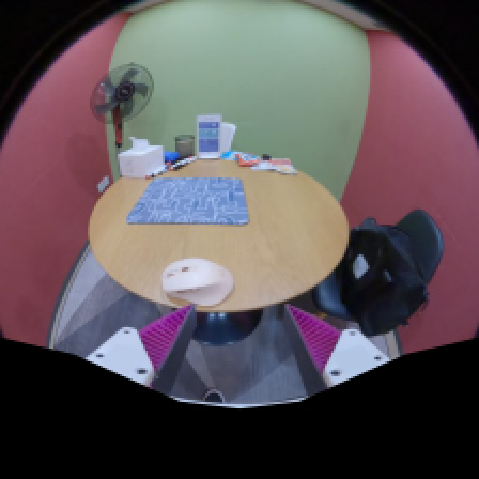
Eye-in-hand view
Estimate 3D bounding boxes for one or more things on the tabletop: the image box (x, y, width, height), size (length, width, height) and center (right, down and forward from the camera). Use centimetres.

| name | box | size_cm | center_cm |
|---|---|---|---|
| white computer mouse | [163, 259, 70, 47] | [10.7, 5.9, 4.4] | [-6.4, 6.4, 27.3] |

